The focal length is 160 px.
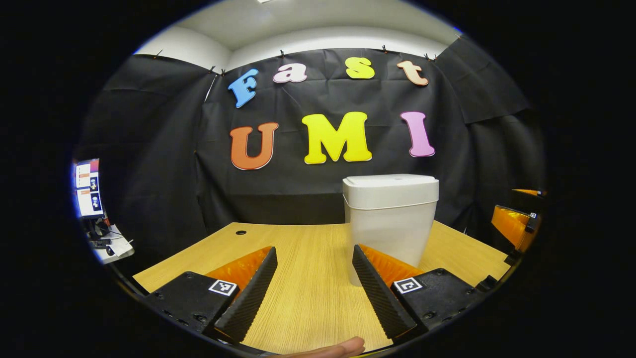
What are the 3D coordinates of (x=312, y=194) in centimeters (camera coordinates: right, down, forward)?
(-1.6, 5.6, 73.1)

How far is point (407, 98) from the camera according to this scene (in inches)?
25.92

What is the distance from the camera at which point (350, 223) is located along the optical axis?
27.6 cm

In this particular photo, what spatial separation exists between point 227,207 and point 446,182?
1211 mm

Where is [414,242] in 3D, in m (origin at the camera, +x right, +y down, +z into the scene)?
(0.188, 0.129, 0.243)

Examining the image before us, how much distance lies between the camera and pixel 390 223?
24.1 centimetres

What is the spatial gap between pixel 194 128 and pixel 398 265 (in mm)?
1111

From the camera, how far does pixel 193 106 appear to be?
26.10 inches

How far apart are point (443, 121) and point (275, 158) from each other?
0.969m

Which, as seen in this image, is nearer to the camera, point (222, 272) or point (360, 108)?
point (222, 272)

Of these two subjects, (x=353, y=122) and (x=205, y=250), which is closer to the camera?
(x=205, y=250)

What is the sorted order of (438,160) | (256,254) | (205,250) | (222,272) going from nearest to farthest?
(222,272) → (256,254) → (205,250) → (438,160)

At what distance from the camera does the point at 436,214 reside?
687 mm

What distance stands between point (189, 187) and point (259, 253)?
880mm

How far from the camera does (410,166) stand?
686 millimetres

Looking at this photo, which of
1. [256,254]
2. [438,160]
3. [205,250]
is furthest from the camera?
[438,160]

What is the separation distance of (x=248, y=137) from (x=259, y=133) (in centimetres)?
6.5

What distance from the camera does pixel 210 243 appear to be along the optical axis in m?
0.472

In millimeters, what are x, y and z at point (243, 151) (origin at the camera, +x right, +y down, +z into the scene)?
(-378, -188, 746)

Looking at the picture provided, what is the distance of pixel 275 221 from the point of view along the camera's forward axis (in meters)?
0.750

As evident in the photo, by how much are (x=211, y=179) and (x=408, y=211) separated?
90.1 centimetres

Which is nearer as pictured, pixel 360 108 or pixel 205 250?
pixel 205 250

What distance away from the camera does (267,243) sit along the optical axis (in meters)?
0.521
